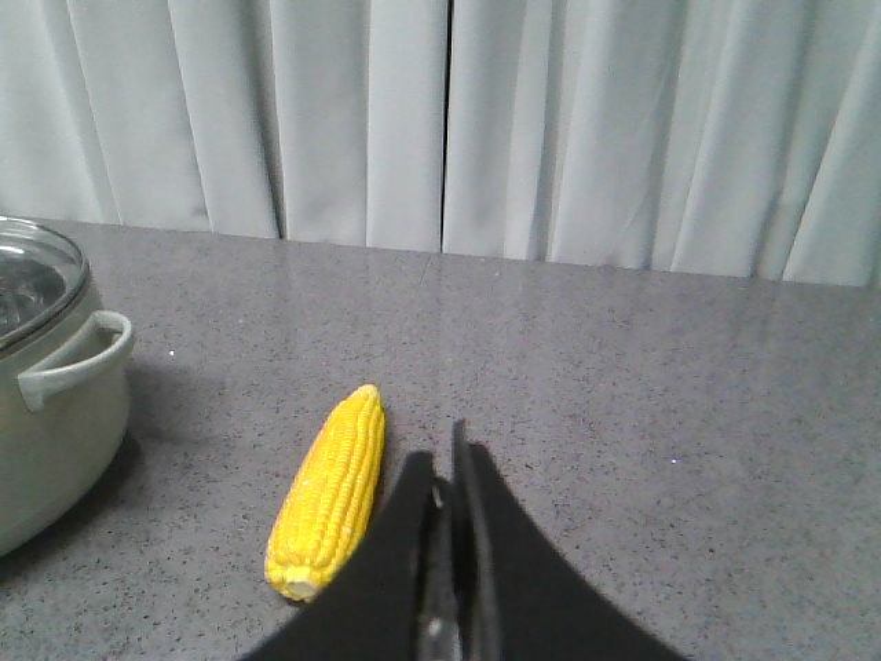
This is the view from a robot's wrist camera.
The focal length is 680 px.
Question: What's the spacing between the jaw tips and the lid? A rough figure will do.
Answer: Looks like 0.44 m.

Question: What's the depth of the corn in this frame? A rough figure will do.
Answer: That's 0.37 m.

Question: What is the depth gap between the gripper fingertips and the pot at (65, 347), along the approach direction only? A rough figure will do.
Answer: Something like 0.25 m.

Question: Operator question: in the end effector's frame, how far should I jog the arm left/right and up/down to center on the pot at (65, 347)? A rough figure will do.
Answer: Move the gripper 0.21 m left and 0.08 m down.

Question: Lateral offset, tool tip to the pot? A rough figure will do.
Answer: From here, 0.21 m left.

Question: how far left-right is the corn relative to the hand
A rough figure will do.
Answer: 0.07 m left or so.

